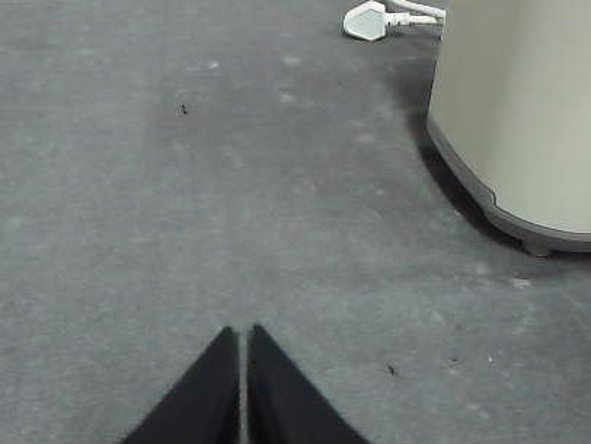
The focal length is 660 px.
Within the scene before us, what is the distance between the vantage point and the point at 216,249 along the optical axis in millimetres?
342

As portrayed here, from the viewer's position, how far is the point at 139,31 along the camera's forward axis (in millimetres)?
602

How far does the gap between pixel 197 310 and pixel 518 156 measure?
0.168 metres

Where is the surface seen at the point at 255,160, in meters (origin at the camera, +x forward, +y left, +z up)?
(0.416, 0.025, 0.039)

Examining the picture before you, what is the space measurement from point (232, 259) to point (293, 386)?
0.790 ft

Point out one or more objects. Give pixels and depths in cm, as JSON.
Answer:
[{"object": "toaster", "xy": [568, 54], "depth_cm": 28.5}]

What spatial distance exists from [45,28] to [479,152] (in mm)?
437

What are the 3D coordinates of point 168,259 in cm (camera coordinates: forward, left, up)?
(33.3, 6.5, -1.9)

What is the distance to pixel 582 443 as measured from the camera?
260mm

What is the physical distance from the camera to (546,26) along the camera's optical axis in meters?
0.287

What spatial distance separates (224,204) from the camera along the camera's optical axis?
14.75 inches

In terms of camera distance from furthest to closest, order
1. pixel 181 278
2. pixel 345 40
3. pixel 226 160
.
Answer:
pixel 345 40 → pixel 226 160 → pixel 181 278

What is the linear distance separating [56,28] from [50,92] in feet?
0.482

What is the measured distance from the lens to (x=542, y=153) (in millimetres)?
313

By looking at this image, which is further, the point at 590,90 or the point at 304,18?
the point at 304,18

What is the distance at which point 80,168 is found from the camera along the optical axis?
1.313ft

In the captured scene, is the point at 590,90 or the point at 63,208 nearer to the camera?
the point at 590,90

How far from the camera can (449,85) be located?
1.249ft
